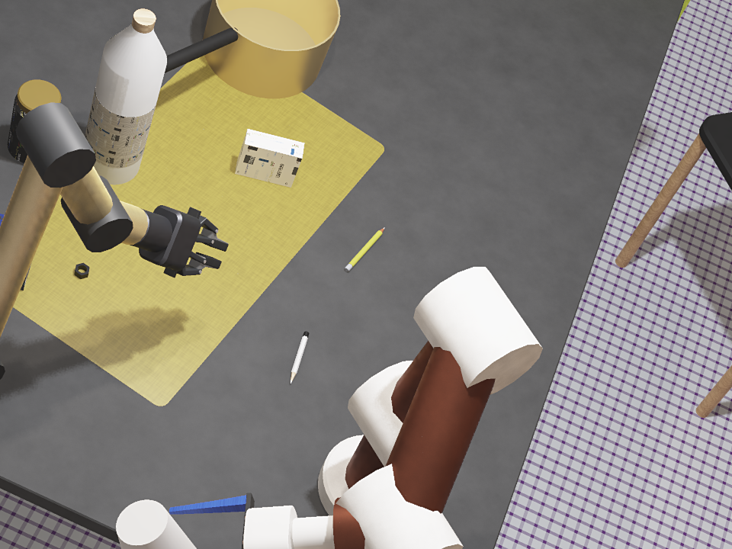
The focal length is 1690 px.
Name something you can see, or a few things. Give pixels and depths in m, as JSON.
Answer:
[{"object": "box", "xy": [269, 158], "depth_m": 2.525}, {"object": "pencil", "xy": [299, 355], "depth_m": 2.393}]

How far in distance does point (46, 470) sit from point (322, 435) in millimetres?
382

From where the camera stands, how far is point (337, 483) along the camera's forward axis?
225.7cm

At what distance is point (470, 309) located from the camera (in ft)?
6.503

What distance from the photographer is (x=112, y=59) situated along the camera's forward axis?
230.1 cm

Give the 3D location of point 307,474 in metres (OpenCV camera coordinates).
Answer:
(-0.079, 0.271, 2.293)

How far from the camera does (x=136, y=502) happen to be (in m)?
2.029

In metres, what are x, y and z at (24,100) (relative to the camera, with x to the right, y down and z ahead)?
(-0.479, -0.244, 2.376)

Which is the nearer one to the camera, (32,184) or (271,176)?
(32,184)

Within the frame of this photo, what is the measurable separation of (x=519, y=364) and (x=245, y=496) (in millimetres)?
371

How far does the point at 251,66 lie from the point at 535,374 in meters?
0.643

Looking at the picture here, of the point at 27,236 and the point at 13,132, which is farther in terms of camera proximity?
the point at 13,132

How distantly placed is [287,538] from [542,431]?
1406 mm

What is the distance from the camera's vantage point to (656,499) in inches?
130.17

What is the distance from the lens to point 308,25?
2758 mm

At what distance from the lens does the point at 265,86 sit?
2.642 m

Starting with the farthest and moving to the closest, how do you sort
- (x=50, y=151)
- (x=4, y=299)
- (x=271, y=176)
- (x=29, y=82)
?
(x=271, y=176), (x=29, y=82), (x=4, y=299), (x=50, y=151)

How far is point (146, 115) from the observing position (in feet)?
7.817
